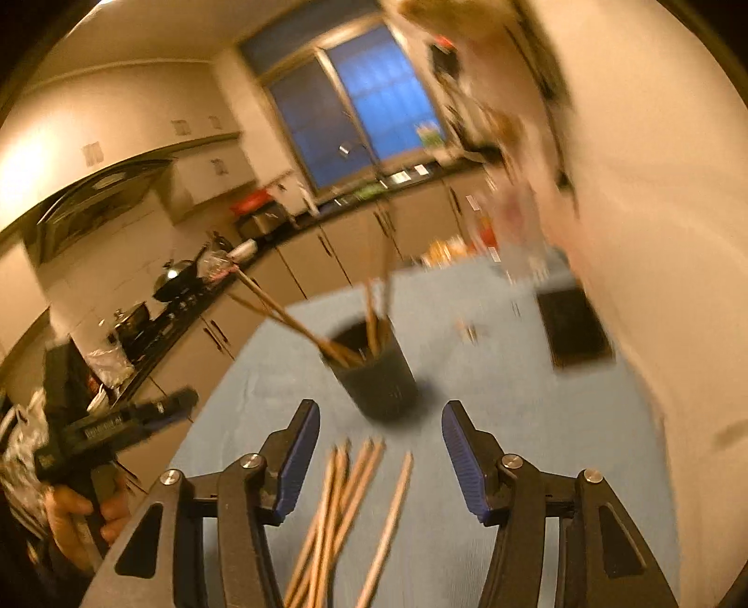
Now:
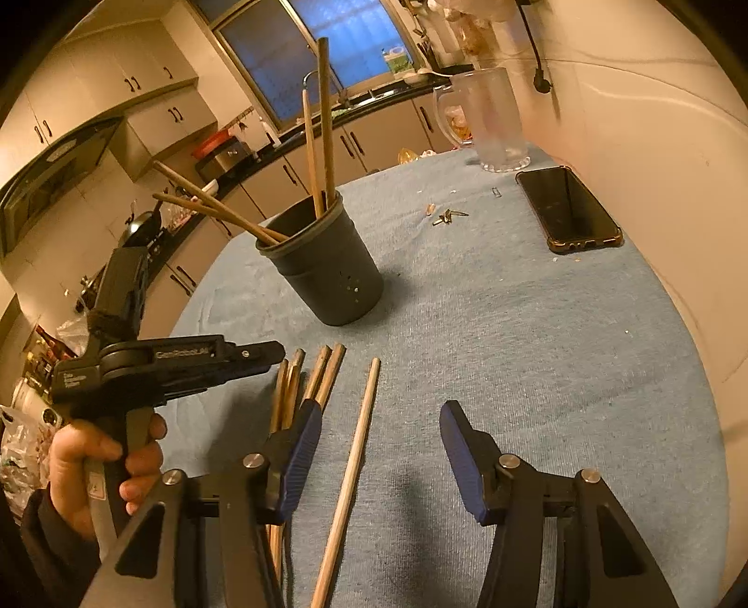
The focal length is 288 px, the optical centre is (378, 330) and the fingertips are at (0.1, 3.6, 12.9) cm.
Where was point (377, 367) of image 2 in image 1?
[410, 459]
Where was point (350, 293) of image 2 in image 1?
[389, 396]
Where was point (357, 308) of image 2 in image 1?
[394, 409]
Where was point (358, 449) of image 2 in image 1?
[393, 520]
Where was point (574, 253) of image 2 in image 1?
[574, 376]
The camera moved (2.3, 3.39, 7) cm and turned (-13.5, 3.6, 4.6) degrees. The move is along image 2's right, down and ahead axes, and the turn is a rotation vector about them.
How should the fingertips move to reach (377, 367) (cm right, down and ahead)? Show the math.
In image 1: (410, 459)
Lens distortion: too large to triangulate
Depth ≈ 21.3 cm
Right of the camera = (x − centre x) × depth / focal length = (377 − 378) × 21.3 / 288 = -0.1 cm
Down from the camera = (y − centre y) × depth / focal length = (367 − 330) × 21.3 / 288 = 2.7 cm
From the fingertips = (right, down, depth) − fingertips = (-0.1, 2.7, 21.3) − (0.1, 3.6, 12.9) = (-0.2, -0.9, 8.4) cm
Is that point where the fingertips would close? no
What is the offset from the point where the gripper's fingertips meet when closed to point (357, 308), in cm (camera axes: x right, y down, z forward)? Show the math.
In image 1: (394, 409)
Lens distortion: too large to triangulate
Depth ≈ 25.0 cm
Right of the camera = (x − centre x) × depth / focal length = (357 − 378) × 25.0 / 288 = -1.8 cm
Down from the camera = (y − centre y) × depth / focal length = (308 − 330) × 25.0 / 288 = -1.9 cm
From the fingertips = (right, down, depth) − fingertips = (-1.8, -1.9, 25.0) − (0.1, 3.6, 12.9) = (-1.9, -5.5, 12.1) cm
Is that point where the fingertips would close? no
